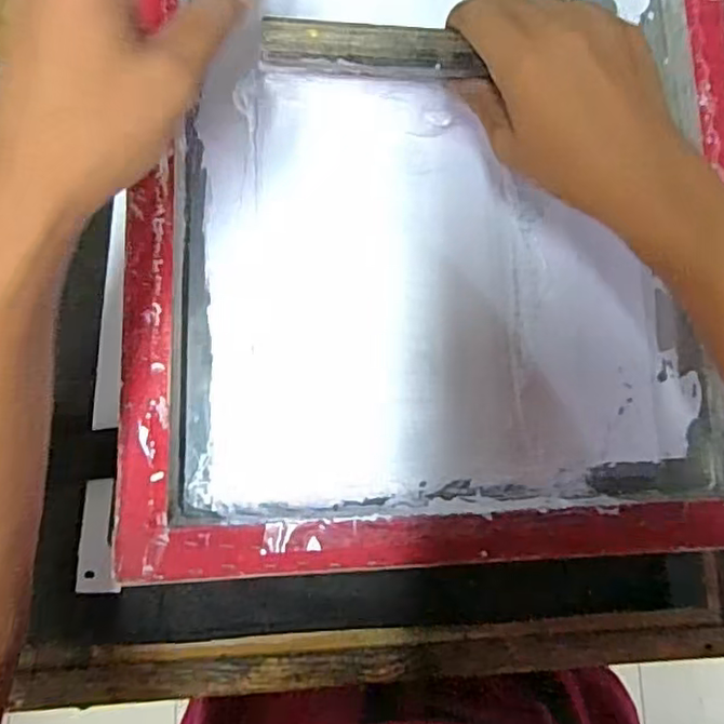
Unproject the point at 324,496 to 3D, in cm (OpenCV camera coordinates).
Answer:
(-2.3, 8.3, 42.2)

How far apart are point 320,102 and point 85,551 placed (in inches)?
12.77

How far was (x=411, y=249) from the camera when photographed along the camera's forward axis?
1.421ft

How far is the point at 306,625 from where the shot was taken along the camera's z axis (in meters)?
0.433

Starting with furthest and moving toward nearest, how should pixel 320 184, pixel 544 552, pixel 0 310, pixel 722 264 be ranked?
1. pixel 320 184
2. pixel 544 552
3. pixel 722 264
4. pixel 0 310

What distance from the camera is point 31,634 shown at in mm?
413

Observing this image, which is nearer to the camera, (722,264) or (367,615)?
(722,264)

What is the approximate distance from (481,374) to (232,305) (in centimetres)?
17.1

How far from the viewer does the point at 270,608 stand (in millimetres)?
432

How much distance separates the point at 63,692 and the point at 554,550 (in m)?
0.303

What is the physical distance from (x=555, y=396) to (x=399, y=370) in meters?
0.107

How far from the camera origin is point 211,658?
42.8cm

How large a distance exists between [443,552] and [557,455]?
10.1 centimetres

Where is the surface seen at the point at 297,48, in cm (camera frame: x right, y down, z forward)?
(-3.1, -15.4, 30.1)

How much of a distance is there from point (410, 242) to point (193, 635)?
0.285 meters

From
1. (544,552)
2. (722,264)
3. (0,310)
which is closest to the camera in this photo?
(0,310)

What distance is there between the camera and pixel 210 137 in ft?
1.400

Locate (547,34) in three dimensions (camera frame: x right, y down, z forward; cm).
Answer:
(8.4, -14.9, 27.4)

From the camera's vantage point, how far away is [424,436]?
42.8cm

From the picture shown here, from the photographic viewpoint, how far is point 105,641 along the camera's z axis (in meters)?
0.419

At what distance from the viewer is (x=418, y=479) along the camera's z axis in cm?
42.4

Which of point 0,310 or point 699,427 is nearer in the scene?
point 0,310

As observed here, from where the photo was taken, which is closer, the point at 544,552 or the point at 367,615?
the point at 544,552
